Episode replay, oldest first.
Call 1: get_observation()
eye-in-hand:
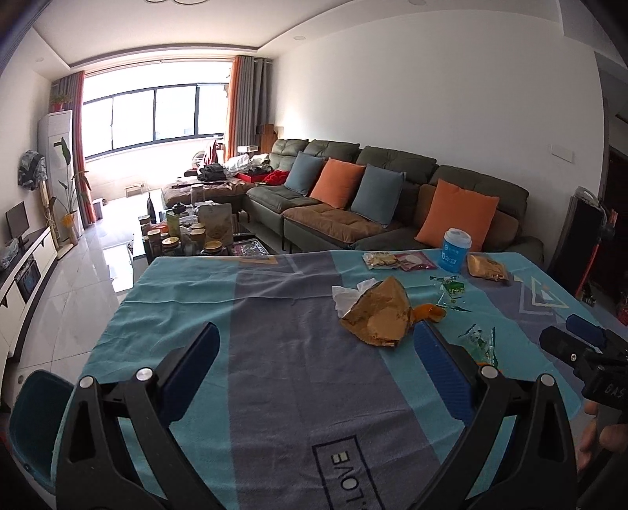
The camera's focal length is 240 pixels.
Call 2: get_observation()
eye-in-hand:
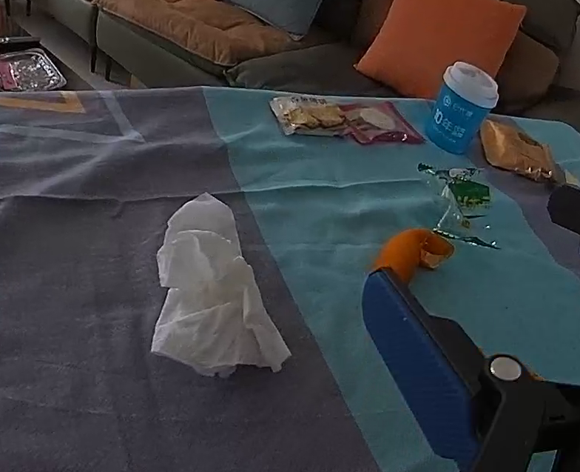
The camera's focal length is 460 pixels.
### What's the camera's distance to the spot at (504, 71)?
1.23 m

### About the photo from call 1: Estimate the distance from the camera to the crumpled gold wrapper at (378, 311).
0.29 m

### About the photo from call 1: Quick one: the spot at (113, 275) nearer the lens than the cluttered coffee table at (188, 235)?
nope

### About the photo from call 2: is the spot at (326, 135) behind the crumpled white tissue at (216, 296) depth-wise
yep

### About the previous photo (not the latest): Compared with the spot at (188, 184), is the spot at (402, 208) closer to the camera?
yep

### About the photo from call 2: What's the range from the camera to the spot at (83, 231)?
0.23 m

